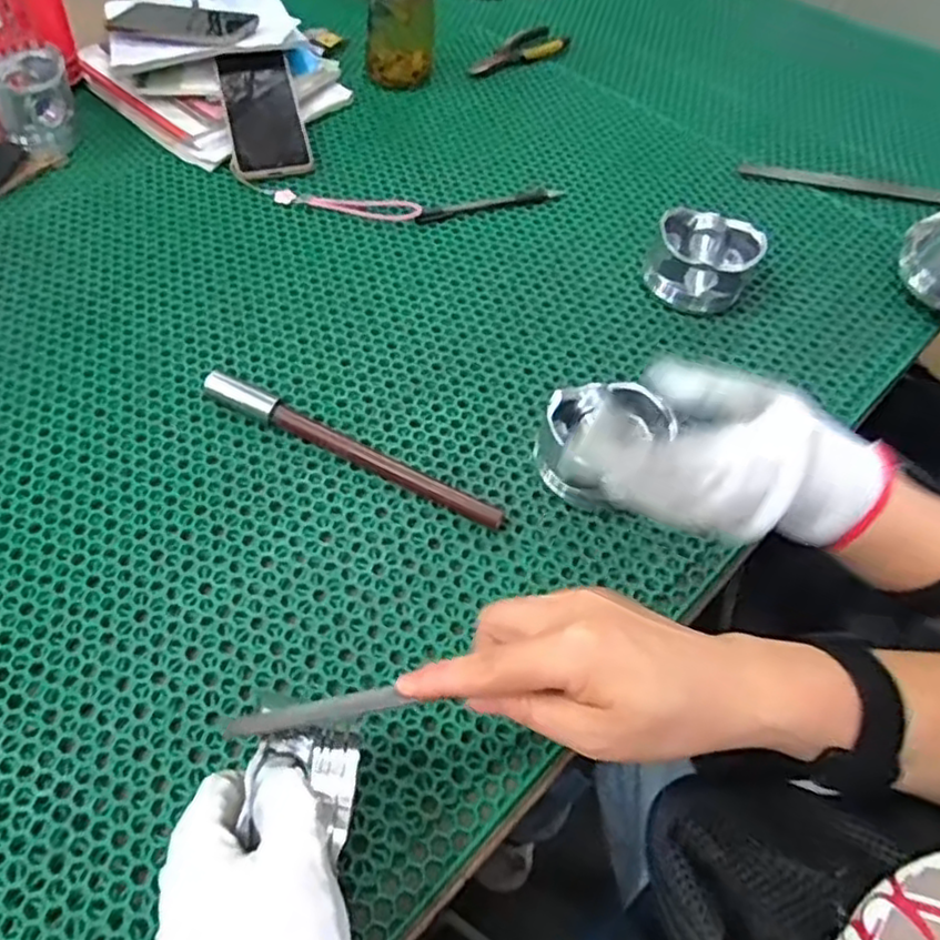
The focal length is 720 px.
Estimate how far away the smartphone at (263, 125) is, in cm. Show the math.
Edge pixels: (254, 52), (275, 180)
Physical size across the line of sight ≈ 13.6 cm
Size in the image = sqrt((275 - 254)^2 + (180 - 52)^2) = 130 px
Distance = focal length * physical size / size in the image = 720 * 13.6 / 130 = 75.3 cm
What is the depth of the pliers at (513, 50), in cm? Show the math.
Edge pixels: (468, 71), (570, 42)
Physical size across the line of sight ≈ 13.1 cm
Size in the image = sqrt((570 - 468)^2 + (71 - 42)^2) = 106 px
Distance = focal length * physical size / size in the image = 720 * 13.1 / 106 = 89.0 cm
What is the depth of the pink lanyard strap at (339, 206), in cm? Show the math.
Edge pixels: (273, 200), (421, 214)
Physical size across the line of sight ≈ 14.6 cm
Size in the image = sqrt((421 - 273)^2 + (214 - 200)^2) = 149 px
Distance = focal length * physical size / size in the image = 720 * 14.6 / 149 = 70.6 cm
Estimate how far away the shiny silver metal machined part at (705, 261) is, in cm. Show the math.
Edge pixels: (658, 223), (763, 260)
Physical size across the line of sight ≈ 9.7 cm
Size in the image = sqrt((763 - 658)^2 + (260 - 223)^2) = 111 px
Distance = focal length * physical size / size in the image = 720 * 9.7 / 111 = 62.9 cm
